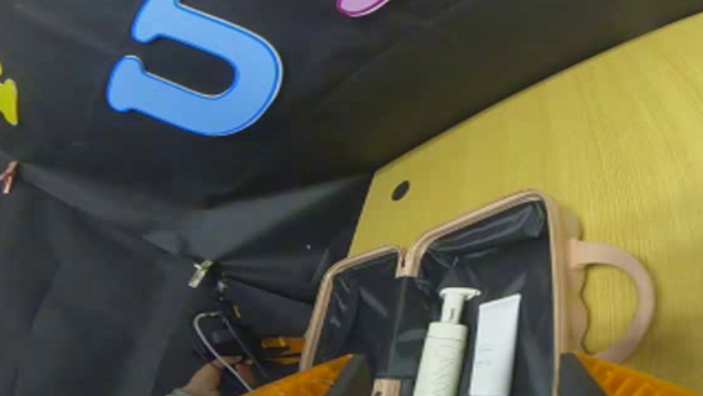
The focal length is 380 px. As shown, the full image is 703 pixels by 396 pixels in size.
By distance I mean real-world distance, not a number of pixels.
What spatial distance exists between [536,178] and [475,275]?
0.574ft

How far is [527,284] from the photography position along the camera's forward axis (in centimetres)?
36.7

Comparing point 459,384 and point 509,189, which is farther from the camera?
point 509,189

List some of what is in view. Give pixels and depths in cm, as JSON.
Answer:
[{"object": "white tube", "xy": [495, 348], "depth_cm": 34.4}, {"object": "arched handle", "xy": [634, 298], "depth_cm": 26.8}, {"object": "white pump bottle", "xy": [439, 360], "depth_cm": 37.5}, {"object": "pink suitcase", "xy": [513, 254], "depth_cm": 41.0}]

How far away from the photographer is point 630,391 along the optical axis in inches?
3.14

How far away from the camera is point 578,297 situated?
0.294m

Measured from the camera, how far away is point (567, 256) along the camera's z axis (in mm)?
315

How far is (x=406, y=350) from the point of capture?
0.429 meters

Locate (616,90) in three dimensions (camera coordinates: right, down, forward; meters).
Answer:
(0.354, -0.188, 0.407)

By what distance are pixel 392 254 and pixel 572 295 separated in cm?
32.4

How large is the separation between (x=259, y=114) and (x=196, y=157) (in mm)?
219

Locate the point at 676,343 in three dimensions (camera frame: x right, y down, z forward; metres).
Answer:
(0.269, 0.137, 0.202)

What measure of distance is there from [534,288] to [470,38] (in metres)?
0.413

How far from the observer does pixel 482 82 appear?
578 mm

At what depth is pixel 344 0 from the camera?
458mm

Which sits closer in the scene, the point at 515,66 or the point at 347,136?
the point at 515,66

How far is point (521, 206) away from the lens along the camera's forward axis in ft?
1.299
